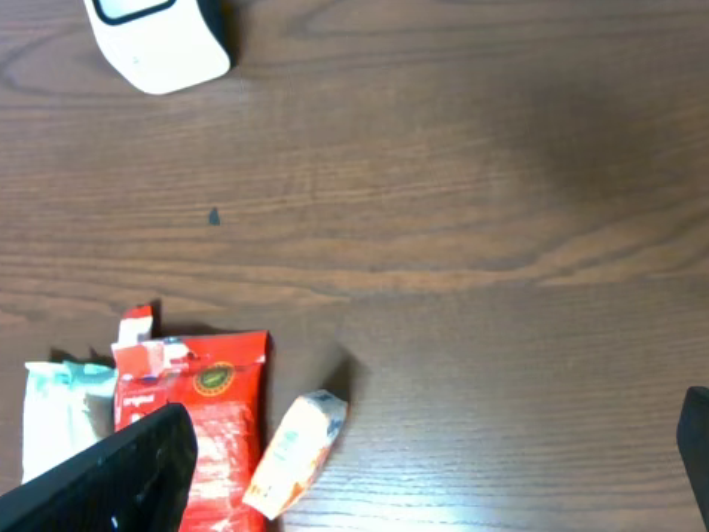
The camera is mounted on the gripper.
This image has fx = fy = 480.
To come in line with the gripper, the red snack bag at <193, 370> has to travel across the image to the right.
In image coordinates, the gripper lies on the following side of the small orange-and-white packet at <305, 436>: right.
